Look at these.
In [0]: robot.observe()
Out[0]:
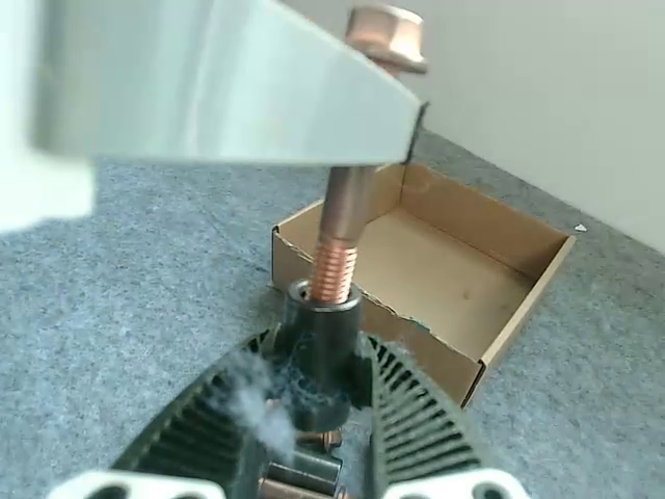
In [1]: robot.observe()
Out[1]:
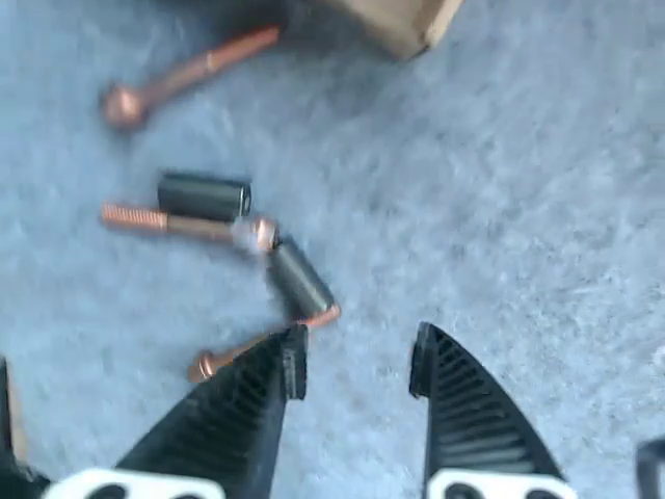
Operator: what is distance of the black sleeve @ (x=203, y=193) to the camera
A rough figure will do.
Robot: It's roughly 0.18 m from the lens.
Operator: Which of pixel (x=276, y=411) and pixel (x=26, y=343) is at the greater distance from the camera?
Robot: It's pixel (x=26, y=343).
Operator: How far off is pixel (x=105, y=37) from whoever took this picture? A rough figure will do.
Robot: Close to 0.18 m.
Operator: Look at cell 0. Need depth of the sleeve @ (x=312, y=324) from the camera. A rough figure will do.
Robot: The depth is 0.10 m.
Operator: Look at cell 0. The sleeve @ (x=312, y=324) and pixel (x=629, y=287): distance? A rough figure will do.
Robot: Around 0.36 m.
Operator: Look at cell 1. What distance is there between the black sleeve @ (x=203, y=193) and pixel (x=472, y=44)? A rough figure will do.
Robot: Just about 0.12 m.
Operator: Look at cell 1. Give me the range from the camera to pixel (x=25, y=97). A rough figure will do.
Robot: It's 0.19 m away.
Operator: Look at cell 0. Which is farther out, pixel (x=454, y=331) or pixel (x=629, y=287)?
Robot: Pixel (x=629, y=287) is the more distant one.
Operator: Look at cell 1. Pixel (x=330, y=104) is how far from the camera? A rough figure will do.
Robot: About 0.19 m.
